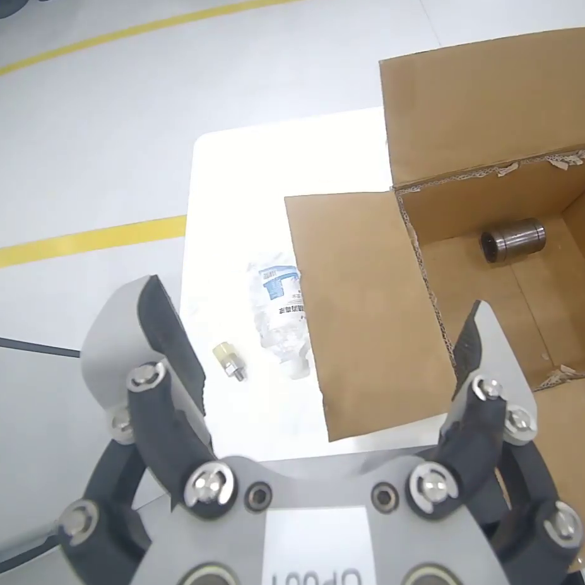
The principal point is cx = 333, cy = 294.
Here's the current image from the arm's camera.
Measured from the camera, what are the coordinates of the small metal cylinder along x right, y down, z forward? Please use mm. (272, -70, 412)
Along the camera axes (x right, y down, z forward), how far is the bottle from the camera in each direction? Give signed values in mm. (-75, 5, 419)
